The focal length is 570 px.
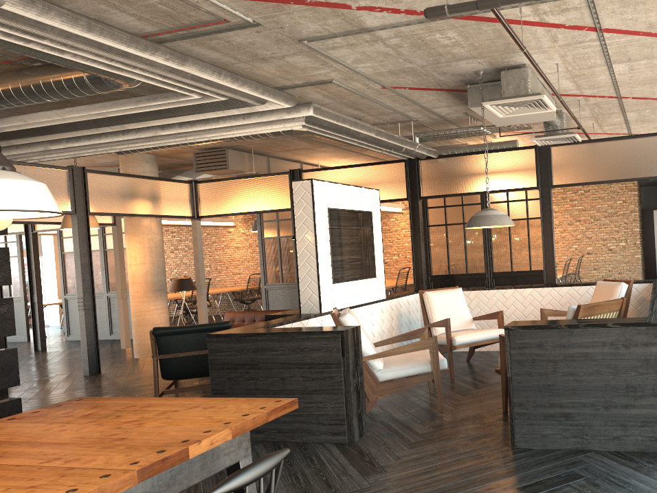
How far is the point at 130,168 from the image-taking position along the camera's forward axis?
32.9 feet

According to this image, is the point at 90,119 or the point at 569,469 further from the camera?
the point at 90,119

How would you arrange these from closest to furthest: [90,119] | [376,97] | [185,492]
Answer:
[185,492] → [90,119] → [376,97]

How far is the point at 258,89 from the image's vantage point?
198 inches

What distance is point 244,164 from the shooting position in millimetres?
9713

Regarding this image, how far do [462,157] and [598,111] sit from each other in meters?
2.02

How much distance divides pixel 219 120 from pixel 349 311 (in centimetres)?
236

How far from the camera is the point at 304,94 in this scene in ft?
21.4

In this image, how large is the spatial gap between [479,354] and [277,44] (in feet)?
13.9

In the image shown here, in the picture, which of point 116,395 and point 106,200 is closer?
point 116,395

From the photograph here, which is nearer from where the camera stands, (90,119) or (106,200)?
(90,119)

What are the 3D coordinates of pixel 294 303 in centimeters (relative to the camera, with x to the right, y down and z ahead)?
(-55, 102, 1095)

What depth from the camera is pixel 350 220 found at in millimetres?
6342

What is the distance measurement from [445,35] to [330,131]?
221 centimetres

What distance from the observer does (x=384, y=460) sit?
3820 mm

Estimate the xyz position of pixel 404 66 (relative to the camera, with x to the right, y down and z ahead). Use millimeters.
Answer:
(692, -1693, 5468)

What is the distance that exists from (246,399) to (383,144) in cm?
513

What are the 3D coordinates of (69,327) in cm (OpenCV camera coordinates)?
(-491, 165, 1374)

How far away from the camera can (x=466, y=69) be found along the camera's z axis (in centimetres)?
550

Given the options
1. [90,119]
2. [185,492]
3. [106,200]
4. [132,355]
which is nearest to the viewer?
[185,492]

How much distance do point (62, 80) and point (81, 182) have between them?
393 cm

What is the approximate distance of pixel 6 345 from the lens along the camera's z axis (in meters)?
9.88

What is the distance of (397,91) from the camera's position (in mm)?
6292
